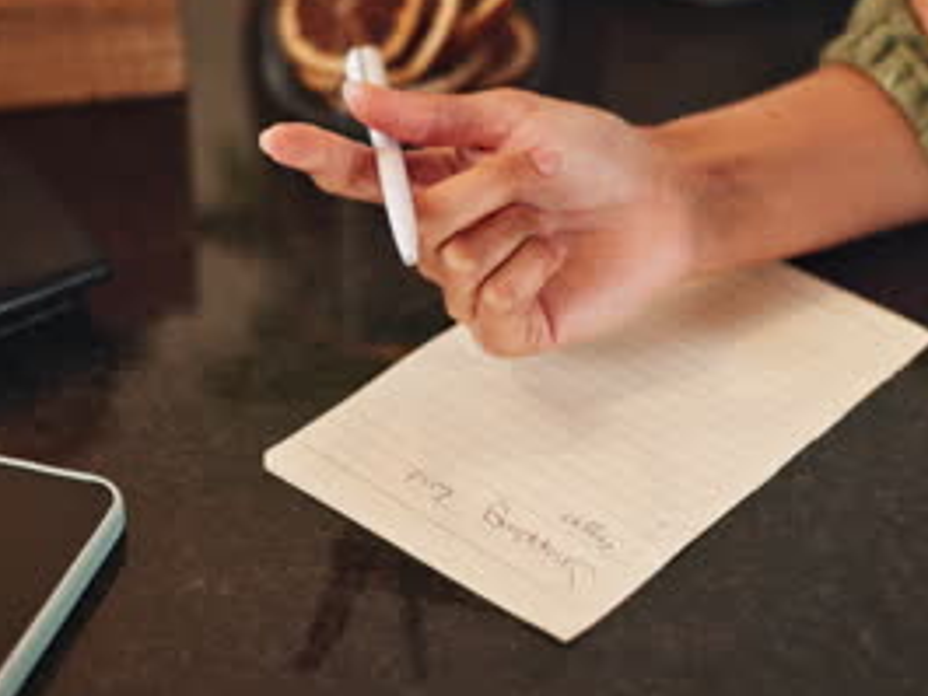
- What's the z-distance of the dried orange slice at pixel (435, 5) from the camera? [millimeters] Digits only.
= 1078
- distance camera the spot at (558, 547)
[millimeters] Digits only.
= 870
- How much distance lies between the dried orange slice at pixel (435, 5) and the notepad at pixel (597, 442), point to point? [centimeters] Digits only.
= 25.0
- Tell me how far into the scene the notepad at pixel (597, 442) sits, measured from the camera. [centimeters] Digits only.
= 91.3
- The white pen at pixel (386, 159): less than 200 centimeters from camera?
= Yes.
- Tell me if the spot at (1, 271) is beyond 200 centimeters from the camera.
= No.
